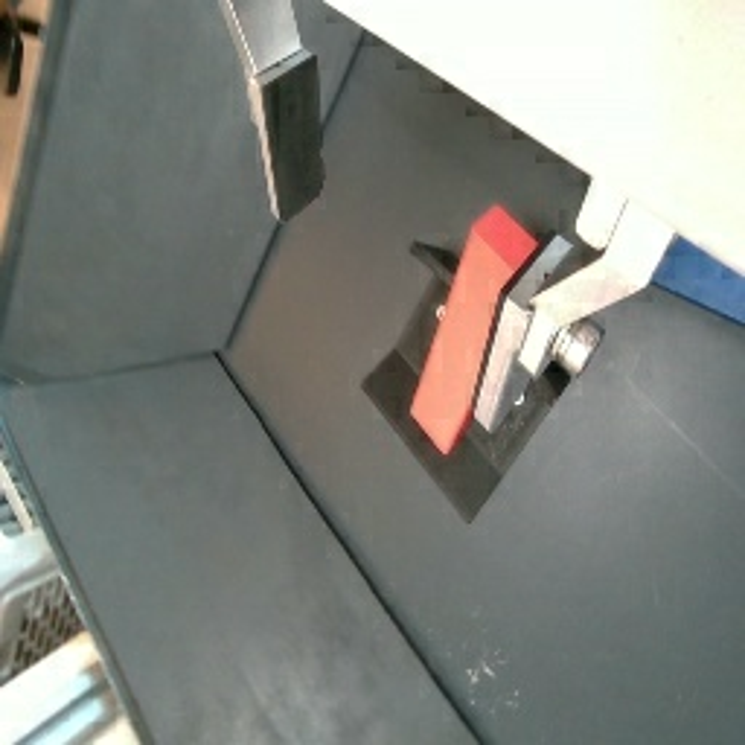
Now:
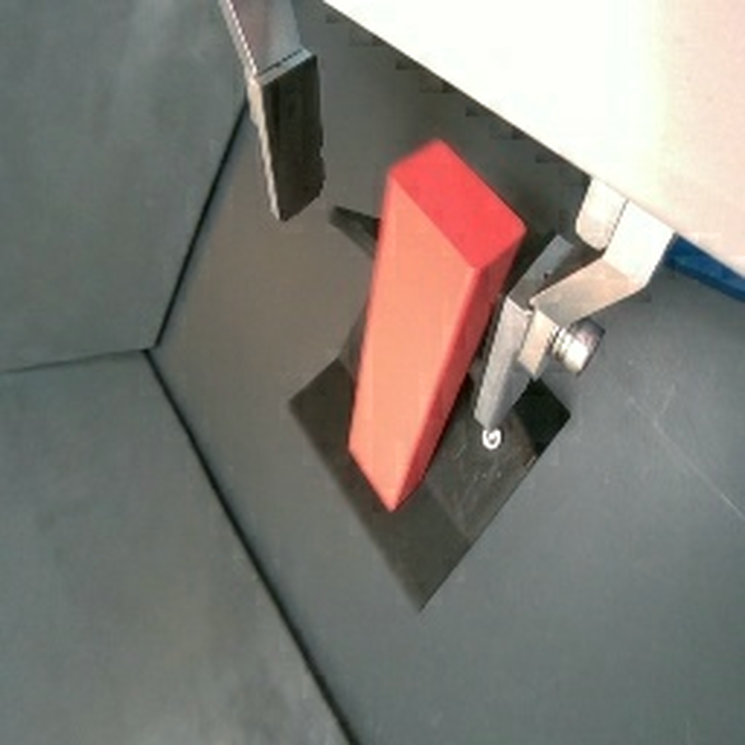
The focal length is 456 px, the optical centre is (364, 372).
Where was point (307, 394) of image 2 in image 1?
[374, 376]
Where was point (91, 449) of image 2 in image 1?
[179, 434]
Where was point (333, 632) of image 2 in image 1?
[391, 561]
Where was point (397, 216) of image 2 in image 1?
[473, 252]
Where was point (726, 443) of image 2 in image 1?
[672, 389]
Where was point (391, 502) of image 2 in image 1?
[445, 448]
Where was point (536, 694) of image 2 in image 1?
[551, 578]
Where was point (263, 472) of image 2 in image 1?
[328, 443]
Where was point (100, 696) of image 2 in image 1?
[210, 623]
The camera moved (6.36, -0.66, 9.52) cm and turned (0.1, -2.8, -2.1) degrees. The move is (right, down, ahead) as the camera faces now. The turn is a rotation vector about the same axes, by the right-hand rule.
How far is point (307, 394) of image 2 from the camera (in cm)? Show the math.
In image 1: (374, 376)
Lens distortion: small
Without the rotation = (374, 376) rotated by (-0.1, 2.8, 2.1) degrees = (396, 378)
Disparity in x = 396 - 307 = 89 px
Pixels from centre = 396 - 364 = 32 px
Depth = (focal length · move right - pixels from centre · move ahead) / disparity = (456 · 6.36 - 32 · 9.52) / 89 = (2900.16 - 304.64) / 89 = 2595.52 / 89 = 29.2 cm
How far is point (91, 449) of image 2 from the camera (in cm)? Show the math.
In image 1: (179, 434)
Lens distortion: small, but non-square pixels can throw off triangulation
Estimated depth ≈ 38.9 cm
